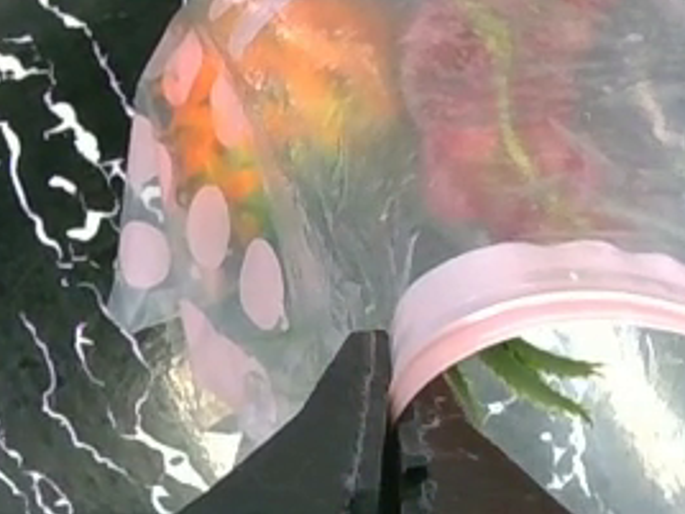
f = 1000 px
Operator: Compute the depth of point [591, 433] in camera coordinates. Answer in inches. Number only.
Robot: 16.9
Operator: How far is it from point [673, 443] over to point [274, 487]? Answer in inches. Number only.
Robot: 14.8
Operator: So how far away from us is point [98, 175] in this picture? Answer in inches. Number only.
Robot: 16.8
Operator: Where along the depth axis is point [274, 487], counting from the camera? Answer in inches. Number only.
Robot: 3.5
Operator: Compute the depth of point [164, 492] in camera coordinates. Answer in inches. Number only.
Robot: 17.2
